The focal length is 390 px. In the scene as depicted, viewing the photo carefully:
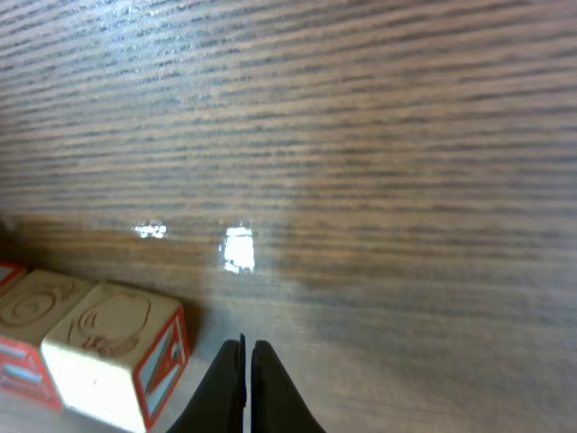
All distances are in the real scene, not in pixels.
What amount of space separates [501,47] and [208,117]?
0.191 ft

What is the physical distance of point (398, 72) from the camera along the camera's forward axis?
0.248 feet

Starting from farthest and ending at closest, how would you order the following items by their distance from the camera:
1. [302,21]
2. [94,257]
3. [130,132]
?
[94,257] → [130,132] → [302,21]

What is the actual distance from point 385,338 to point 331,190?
1.80 inches

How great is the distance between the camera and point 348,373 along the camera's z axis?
119mm

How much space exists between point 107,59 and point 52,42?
0.051 feet

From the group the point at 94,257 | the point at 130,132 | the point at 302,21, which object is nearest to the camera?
the point at 302,21

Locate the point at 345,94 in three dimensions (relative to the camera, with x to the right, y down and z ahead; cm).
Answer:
(1.1, -2.5, 8.0)

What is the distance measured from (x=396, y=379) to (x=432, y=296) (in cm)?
3.2

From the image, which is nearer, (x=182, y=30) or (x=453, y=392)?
(x=182, y=30)

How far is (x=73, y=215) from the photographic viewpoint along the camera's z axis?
0.377ft

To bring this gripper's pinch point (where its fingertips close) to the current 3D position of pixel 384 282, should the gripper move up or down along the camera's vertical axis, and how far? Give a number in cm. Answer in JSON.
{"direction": "up", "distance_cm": 1.8}

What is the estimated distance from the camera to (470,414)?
4.51 inches

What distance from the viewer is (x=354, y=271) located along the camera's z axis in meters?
0.100

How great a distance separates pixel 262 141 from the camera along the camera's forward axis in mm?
88

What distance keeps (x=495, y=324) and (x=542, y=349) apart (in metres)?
0.012

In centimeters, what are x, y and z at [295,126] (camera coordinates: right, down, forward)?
(0.1, -2.0, 8.6)

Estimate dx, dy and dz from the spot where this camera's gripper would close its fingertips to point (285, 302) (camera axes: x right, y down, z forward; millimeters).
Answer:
(9, -10, 17)

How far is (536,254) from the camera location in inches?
3.42

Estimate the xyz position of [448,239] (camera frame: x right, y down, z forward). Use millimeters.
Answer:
(35, 5, 90)

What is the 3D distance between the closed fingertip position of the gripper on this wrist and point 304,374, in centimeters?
3.7

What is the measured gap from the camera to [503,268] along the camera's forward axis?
9.0 centimetres

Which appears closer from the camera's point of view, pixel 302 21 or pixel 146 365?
pixel 302 21

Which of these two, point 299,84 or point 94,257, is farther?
point 94,257

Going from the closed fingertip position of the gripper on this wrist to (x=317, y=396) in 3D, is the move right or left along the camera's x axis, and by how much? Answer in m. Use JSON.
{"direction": "right", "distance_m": 0.020}

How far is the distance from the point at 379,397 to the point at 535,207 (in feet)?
0.234

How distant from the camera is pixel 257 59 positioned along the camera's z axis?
80 millimetres
